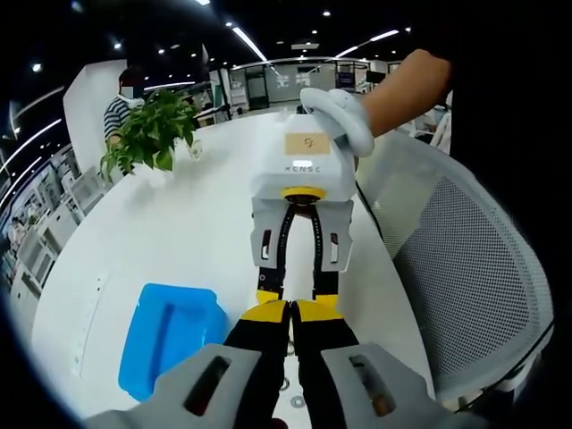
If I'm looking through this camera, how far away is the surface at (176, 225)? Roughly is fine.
About 38 cm from the camera.

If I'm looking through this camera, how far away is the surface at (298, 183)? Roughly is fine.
About 10 cm from the camera.

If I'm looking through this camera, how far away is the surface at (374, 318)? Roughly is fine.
About 19 cm from the camera.

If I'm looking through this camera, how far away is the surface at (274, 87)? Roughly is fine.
About 498 cm from the camera.

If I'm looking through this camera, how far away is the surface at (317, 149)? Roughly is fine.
About 10 cm from the camera.

